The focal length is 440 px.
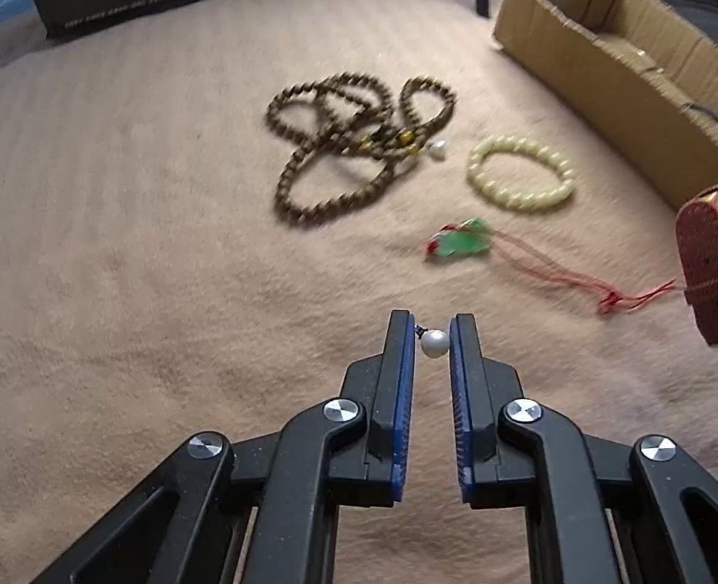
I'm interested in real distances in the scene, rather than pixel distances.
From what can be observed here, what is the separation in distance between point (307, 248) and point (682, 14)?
6.662 ft

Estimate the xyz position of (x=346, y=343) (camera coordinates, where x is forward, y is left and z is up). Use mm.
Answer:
(182, 5, -21)

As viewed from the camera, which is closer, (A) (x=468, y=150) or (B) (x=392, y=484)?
(B) (x=392, y=484)

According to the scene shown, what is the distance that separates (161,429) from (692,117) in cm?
30.0

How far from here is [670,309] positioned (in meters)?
0.190

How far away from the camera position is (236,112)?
249 mm

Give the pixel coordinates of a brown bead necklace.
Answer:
(342, 143)

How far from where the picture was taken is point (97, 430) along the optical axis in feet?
0.514

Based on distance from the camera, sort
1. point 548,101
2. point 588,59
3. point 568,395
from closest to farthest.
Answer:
point 568,395, point 588,59, point 548,101

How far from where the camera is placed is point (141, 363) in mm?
172

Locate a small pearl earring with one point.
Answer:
[434,343]

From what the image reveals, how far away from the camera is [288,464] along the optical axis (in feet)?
0.235

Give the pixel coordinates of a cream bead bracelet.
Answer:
[521,173]

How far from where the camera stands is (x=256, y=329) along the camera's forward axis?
183mm

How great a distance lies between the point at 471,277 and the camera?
0.651 feet

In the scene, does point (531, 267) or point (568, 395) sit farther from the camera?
point (531, 267)

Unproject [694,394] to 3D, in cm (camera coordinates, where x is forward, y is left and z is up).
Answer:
(16.7, -16.0, -6.0)

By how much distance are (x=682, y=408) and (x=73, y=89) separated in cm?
44.1

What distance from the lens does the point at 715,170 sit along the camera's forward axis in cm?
17.6

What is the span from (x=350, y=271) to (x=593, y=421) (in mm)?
127
